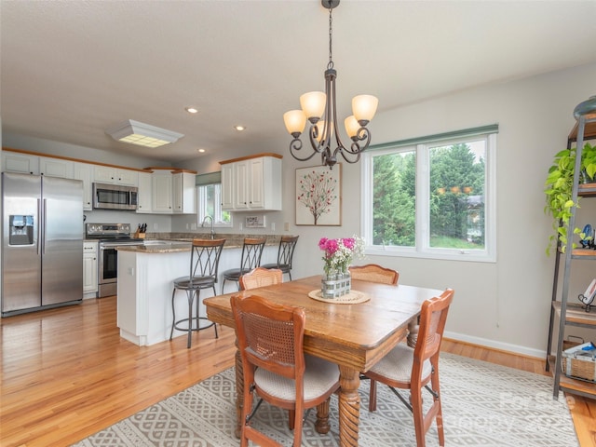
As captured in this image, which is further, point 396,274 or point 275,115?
point 275,115

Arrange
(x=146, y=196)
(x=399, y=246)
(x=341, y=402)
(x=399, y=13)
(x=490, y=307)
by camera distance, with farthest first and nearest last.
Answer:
(x=146, y=196) > (x=399, y=246) > (x=490, y=307) > (x=399, y=13) > (x=341, y=402)

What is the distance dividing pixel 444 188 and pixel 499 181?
1.65 ft

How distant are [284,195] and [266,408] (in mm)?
3081

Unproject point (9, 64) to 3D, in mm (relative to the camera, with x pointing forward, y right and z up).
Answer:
(2480, -2393, 1318)

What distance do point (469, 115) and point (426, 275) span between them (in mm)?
1698

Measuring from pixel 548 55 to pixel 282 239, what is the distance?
10.5ft

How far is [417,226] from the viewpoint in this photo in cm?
334

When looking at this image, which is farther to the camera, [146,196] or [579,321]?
[146,196]

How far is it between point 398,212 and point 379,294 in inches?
71.9

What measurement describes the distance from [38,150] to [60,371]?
13.0 feet

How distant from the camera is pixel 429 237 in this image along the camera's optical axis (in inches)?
130

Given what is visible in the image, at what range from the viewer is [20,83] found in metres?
2.82

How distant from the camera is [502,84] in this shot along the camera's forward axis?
285 cm

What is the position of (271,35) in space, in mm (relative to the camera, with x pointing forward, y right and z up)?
(2125, -189, 1335)

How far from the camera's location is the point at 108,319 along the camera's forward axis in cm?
374

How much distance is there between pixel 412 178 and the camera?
343 centimetres

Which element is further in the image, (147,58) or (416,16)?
(147,58)

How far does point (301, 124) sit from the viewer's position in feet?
6.68

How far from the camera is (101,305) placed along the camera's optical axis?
14.3 feet

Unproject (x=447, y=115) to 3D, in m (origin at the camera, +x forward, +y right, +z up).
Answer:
(3.14, 1.57, 1.13)

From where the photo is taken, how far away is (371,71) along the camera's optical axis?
8.59ft

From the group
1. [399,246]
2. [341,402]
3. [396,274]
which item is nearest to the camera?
[341,402]
